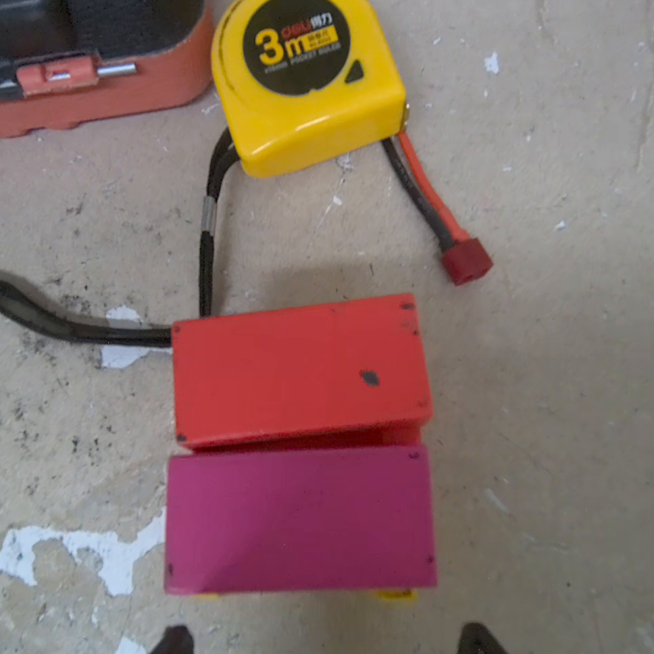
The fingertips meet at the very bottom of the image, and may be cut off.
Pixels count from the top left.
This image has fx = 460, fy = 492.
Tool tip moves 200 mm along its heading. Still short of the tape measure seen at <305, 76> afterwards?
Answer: nope
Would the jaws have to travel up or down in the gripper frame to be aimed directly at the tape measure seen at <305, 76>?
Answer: up
